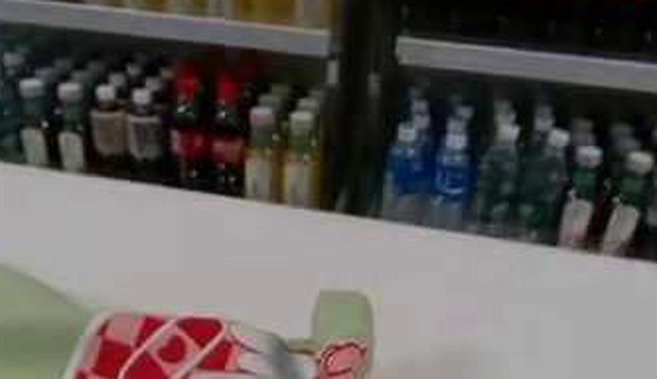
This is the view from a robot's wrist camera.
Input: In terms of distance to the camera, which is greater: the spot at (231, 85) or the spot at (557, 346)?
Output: The spot at (231, 85)
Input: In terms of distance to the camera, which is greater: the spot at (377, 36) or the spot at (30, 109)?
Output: The spot at (30, 109)
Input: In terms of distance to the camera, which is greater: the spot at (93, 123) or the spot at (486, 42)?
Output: The spot at (93, 123)
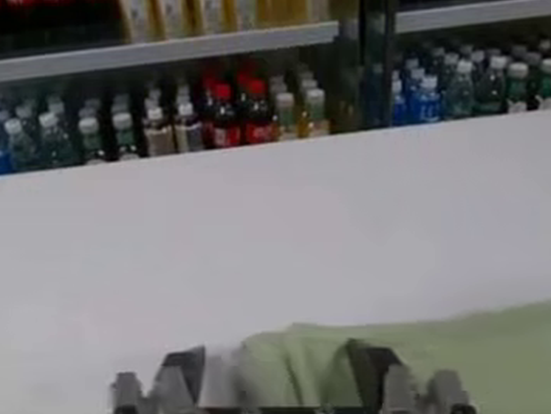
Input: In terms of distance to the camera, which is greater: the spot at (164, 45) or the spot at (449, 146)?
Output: The spot at (164, 45)
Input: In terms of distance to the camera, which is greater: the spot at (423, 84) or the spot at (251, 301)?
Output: The spot at (423, 84)
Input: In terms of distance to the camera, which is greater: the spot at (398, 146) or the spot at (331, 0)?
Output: The spot at (331, 0)
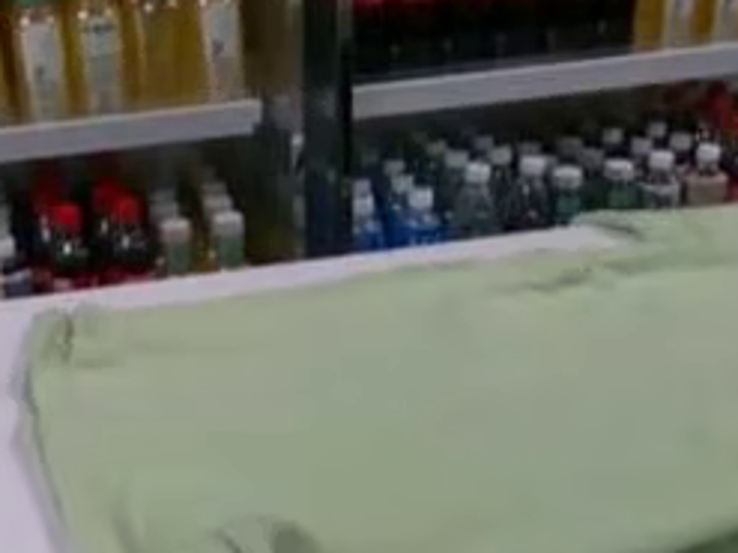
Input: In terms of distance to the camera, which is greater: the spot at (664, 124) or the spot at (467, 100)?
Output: The spot at (664, 124)
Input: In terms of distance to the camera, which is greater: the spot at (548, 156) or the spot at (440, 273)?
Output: The spot at (548, 156)
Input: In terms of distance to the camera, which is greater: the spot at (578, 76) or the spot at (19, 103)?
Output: The spot at (578, 76)
